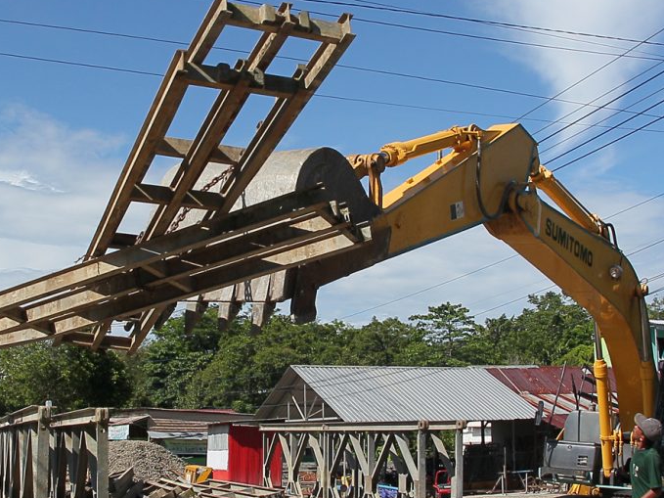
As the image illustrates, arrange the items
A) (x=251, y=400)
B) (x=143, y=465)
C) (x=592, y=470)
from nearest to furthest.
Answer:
(x=592, y=470) < (x=143, y=465) < (x=251, y=400)

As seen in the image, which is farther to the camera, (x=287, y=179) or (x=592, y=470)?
(x=592, y=470)

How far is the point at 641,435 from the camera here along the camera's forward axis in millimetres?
11084

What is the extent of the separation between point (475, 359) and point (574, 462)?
6014cm

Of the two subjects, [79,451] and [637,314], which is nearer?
[79,451]

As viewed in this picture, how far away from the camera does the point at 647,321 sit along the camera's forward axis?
13.9 m

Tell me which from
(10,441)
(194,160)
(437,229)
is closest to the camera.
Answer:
(194,160)

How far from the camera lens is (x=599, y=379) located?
14171mm

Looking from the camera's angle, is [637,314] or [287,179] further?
[637,314]

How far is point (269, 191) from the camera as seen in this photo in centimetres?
729

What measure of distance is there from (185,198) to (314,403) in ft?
95.7

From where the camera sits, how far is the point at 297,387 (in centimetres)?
3634

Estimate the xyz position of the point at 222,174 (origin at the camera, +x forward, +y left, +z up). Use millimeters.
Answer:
(7269, 769, 519)

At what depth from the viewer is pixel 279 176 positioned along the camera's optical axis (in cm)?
726

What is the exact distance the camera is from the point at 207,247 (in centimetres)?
735

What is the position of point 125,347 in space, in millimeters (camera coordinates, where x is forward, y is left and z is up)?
(9542, 1918, -920)

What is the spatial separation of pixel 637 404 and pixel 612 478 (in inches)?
45.1

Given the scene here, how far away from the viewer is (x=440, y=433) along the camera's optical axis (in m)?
32.1

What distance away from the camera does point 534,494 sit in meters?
16.4

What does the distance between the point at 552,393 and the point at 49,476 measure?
29882 millimetres

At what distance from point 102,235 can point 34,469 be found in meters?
2.54

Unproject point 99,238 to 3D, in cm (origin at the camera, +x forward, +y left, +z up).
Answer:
(741, 168, 8)

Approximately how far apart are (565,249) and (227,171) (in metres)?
6.27
